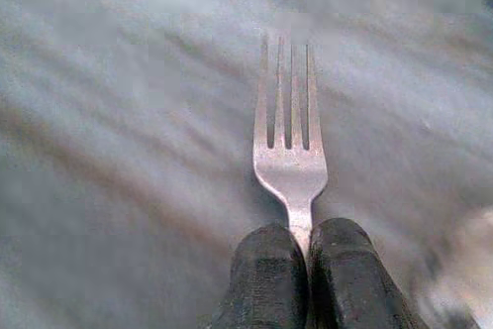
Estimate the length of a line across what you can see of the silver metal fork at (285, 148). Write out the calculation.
Physical size ≈ 2.3 cm
Edge pixels: (254, 152), (321, 144)
Size in pixels = √((321 − 254)² + (152 − 144)²) = 67 px
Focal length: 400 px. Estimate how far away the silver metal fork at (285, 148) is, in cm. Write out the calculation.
Distance from the camera = focal length × physical size / size in pixels = 400 × 2.3 / 67 = 13.7 cm
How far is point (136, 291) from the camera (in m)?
0.105
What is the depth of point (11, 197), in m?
0.116
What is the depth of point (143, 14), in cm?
17.9
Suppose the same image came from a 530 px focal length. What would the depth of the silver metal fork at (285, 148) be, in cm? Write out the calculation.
Distance from the camera = focal length × physical size / size in pixels = 530 × 2.3 / 67 = 18.2 cm
